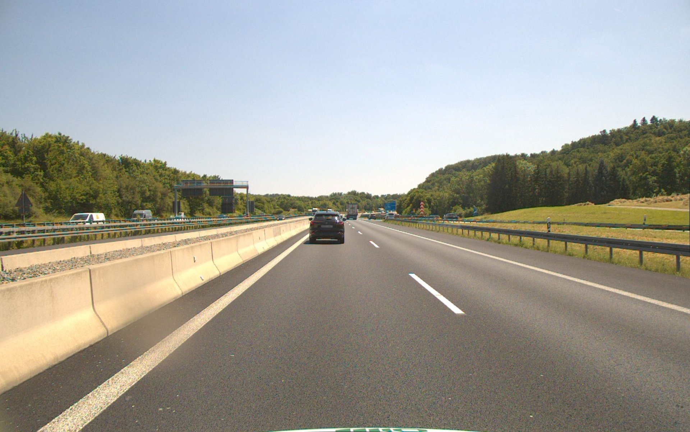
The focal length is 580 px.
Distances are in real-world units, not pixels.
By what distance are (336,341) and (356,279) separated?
6483 millimetres

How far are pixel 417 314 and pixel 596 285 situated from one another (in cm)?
573

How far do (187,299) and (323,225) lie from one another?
18062 mm

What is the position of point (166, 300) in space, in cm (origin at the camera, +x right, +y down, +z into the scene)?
(-302, 137, 950)

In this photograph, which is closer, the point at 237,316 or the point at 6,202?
the point at 237,316

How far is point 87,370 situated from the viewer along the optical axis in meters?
5.56

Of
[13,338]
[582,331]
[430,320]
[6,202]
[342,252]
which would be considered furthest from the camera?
[6,202]

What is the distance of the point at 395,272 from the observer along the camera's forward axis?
14962 mm

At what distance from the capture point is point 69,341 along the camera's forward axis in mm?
6165

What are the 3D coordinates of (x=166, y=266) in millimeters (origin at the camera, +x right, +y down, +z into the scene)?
(-3241, 901, 10233)

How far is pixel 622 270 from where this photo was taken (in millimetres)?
16060

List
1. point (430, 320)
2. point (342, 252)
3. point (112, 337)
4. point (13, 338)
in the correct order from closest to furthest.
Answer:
1. point (13, 338)
2. point (112, 337)
3. point (430, 320)
4. point (342, 252)

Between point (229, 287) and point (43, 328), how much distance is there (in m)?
6.28

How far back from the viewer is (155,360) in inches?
236

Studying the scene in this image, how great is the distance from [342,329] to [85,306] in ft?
10.3

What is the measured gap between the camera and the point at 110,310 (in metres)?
7.44

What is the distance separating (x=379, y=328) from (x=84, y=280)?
12.2 feet

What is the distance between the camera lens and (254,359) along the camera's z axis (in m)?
6.04

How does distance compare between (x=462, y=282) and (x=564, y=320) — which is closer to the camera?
(x=564, y=320)

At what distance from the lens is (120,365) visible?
18.9 feet

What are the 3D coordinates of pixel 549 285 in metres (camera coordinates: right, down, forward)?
(4.37, 1.52, 12.75)

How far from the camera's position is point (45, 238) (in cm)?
4081

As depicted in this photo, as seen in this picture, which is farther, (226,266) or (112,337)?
(226,266)
